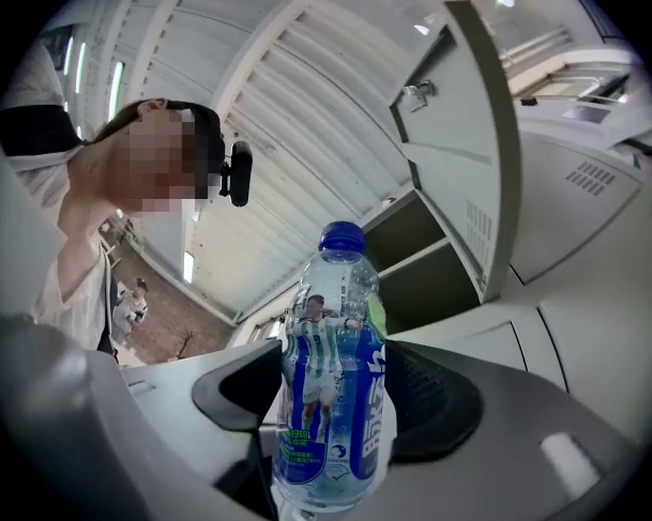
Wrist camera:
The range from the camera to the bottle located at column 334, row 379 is 8.3 cm.
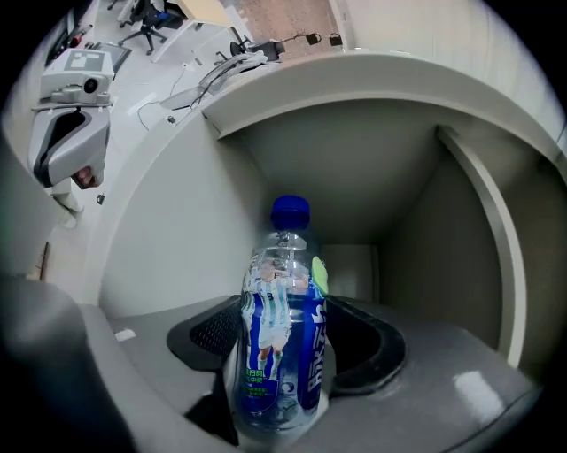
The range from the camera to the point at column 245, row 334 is 7.4 cm.
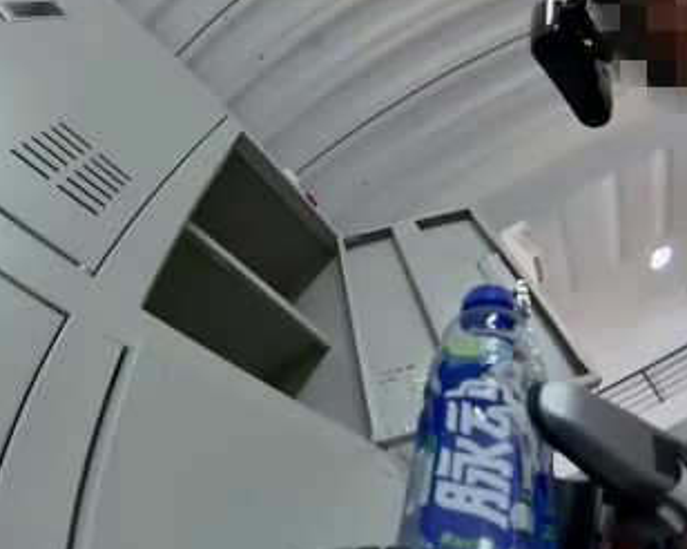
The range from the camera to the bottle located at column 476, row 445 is 11.7 cm.
